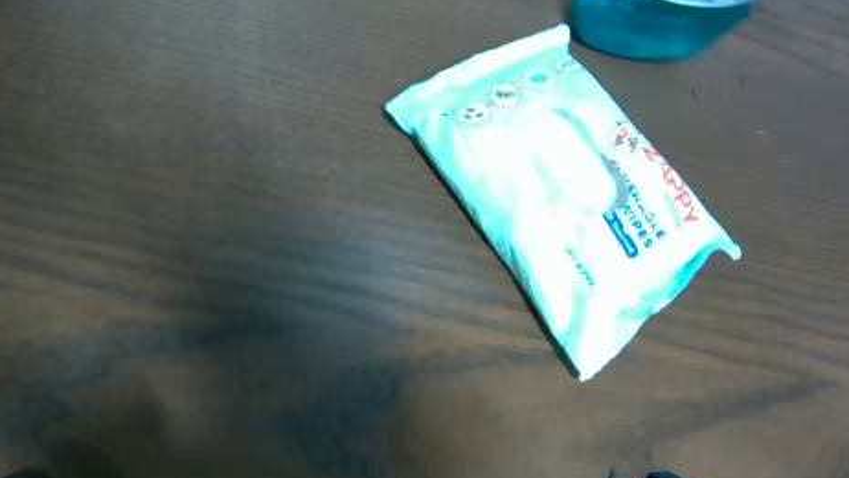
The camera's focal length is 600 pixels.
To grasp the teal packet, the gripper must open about 0.06 m.
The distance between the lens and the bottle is 0.27 m.
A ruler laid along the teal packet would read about 0.12 m.
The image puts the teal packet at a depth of 0.20 m.
